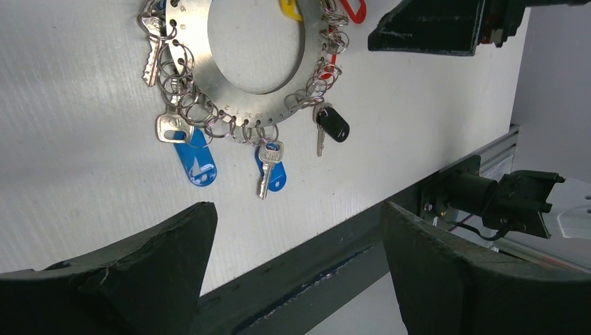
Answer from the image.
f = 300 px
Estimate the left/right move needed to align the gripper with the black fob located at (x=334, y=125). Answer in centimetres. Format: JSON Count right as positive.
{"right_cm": 3.5}
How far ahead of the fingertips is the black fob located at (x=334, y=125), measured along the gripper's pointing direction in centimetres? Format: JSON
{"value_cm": 14.2}
